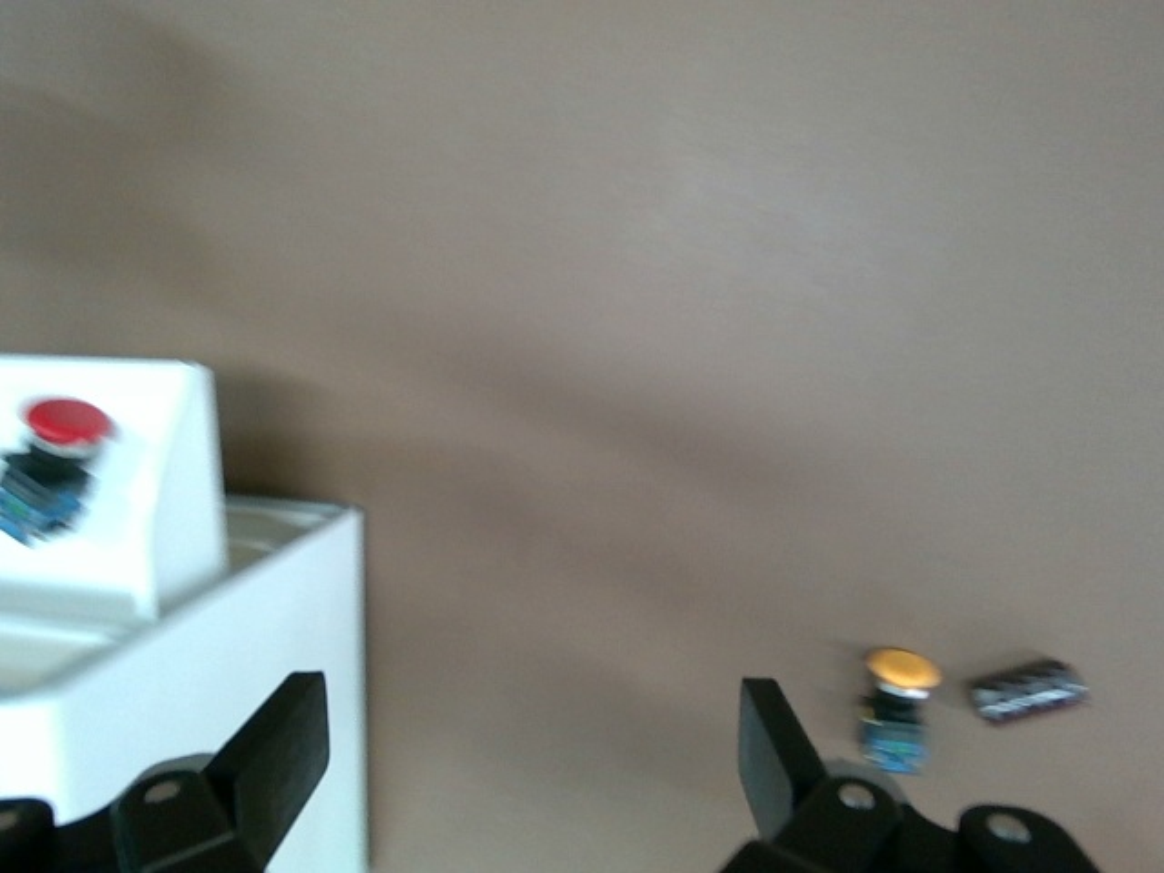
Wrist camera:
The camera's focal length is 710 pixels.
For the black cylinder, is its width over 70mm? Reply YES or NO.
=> NO
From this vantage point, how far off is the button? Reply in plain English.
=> The depth is 373mm.
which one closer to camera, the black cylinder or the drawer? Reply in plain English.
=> The drawer, it seems.
